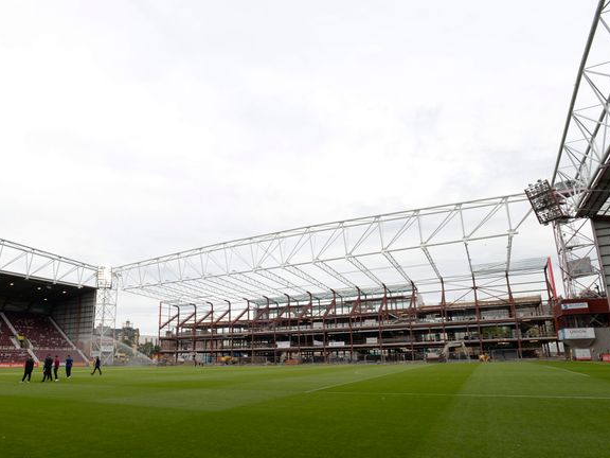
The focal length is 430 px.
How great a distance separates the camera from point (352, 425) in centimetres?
825

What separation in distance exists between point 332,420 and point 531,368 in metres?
26.5

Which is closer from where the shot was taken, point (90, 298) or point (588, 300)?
point (588, 300)

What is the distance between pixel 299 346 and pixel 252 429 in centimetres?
7002

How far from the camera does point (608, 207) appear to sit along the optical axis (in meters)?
43.4

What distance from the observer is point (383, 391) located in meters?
14.6

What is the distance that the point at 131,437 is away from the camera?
23.9ft

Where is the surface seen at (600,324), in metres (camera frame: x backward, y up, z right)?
(-48.69, -10.22, 31.32)

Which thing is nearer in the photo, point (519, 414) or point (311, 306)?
point (519, 414)

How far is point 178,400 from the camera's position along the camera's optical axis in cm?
1262

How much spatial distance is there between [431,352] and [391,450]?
214 feet

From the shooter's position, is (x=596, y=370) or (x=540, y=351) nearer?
(x=596, y=370)

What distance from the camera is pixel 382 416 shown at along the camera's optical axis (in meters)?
9.34

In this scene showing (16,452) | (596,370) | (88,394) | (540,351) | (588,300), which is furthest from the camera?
(540,351)

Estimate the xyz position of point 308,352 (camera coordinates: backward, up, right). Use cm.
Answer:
(-7866, -2254, 48)

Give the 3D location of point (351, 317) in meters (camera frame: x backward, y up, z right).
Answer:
(-74.92, -15.26, 7.72)

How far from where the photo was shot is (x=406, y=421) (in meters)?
8.69

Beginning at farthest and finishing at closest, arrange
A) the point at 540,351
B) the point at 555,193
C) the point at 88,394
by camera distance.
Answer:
1. the point at 540,351
2. the point at 555,193
3. the point at 88,394

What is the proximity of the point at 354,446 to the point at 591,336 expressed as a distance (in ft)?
167

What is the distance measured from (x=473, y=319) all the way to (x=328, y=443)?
66506 millimetres

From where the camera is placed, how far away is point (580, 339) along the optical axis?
48.5 metres

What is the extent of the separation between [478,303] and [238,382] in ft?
182

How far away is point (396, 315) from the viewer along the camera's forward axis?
7376 centimetres
